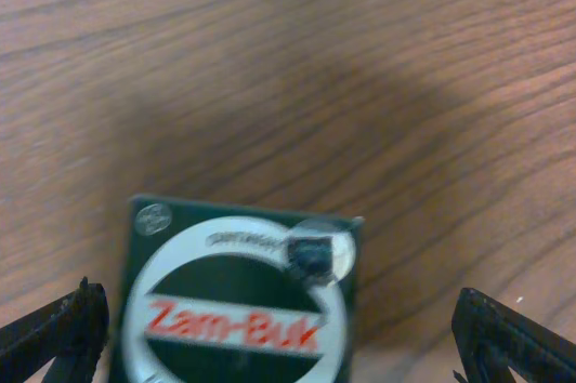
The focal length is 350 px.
pointing at the dark green Zam-Buk box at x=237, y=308: required horizontal and vertical move
I need it in centimeters. The offset is 1.0cm left and 0.6cm up.
Estimate the camera's range to the dark green Zam-Buk box. I need it in centimeters. Estimated at 8.9cm.
